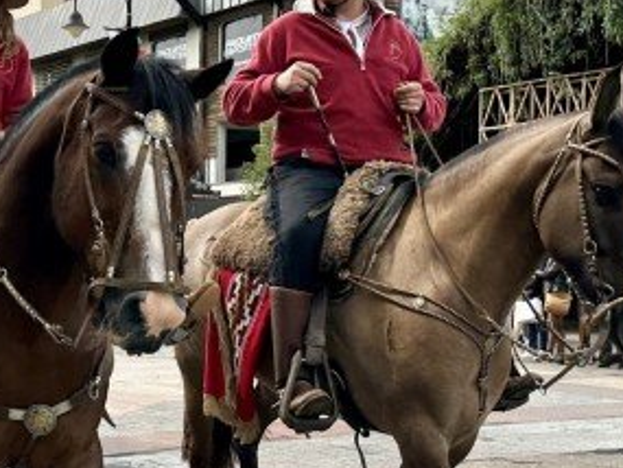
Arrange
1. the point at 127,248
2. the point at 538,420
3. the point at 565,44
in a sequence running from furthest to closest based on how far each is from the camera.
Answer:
the point at 565,44 → the point at 538,420 → the point at 127,248

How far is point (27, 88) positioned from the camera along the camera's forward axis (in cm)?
468

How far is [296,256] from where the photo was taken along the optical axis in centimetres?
466

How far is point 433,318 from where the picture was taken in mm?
4294

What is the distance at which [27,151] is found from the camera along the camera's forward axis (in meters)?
3.23

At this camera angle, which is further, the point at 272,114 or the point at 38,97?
the point at 272,114

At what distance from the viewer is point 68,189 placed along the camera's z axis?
303 cm

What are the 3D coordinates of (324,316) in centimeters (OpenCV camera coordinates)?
(5, 34, 467)

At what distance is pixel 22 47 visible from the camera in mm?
4676

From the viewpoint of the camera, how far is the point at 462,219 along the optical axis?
4.47 m

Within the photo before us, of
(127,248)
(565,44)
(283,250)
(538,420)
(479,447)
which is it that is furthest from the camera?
(565,44)

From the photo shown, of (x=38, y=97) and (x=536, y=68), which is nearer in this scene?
(x=38, y=97)

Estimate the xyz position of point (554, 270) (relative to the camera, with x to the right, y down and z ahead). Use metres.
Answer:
(1.04, 0.16, 5.01)

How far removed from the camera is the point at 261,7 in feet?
102

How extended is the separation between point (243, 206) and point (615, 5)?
16094mm

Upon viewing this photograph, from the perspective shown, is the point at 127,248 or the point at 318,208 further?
the point at 318,208

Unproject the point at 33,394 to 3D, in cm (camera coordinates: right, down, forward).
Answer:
(-84, 49, 328)

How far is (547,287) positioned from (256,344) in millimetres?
1463

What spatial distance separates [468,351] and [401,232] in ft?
1.97

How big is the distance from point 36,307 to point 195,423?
266 cm

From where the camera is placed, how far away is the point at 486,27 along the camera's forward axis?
2319cm

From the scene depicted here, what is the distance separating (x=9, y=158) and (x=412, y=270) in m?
1.77

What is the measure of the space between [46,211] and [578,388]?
12181mm
